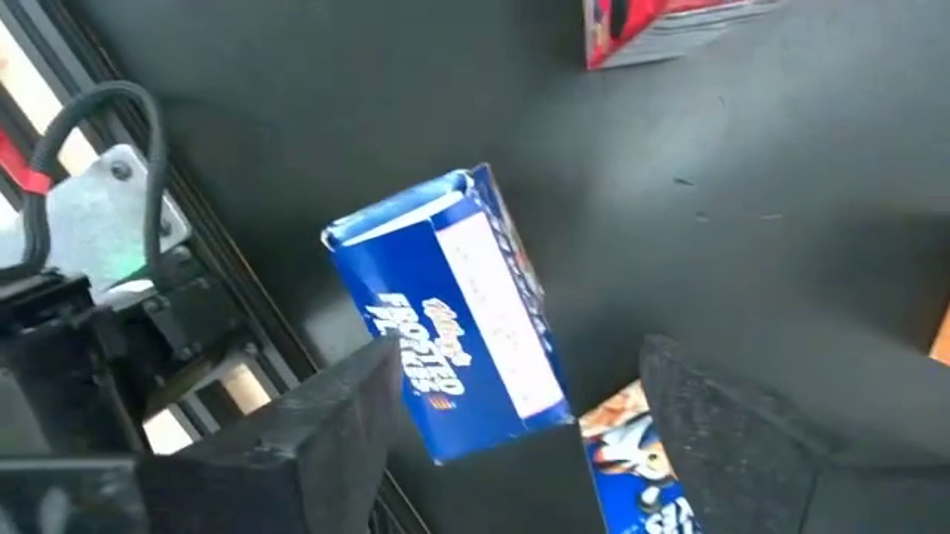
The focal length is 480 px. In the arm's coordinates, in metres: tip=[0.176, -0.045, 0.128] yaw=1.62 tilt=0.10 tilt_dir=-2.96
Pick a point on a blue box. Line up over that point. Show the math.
Blue box: at (444, 334)
Where the gripper would land: (519, 330)
Error right in the picture ≈ -0.020 m
Error up in the picture ≈ -0.001 m
Picture right, in the arm's axes = (cos(yaw), sin(yaw)) = (cos(1.62), sin(1.62)) = (-0.049, 0.999)
Picture up, in the arm's axes = (-sin(yaw), cos(yaw)) = (-0.999, -0.049)
Move = error right × picture right + error up × picture up = -0.020 × (-0.049, 0.999) + (-0.001) × (-0.999, -0.049) = (0.002, -0.020) m
New position = tip + move = (0.176, -0.045) + (0.002, -0.020) = (0.178, -0.065) m
Distance to move = √(0.002² + (-0.020)²) = 0.02010 m
Lined up already (within 0.02 m)? 0.02010 ≥ 0.02, so no
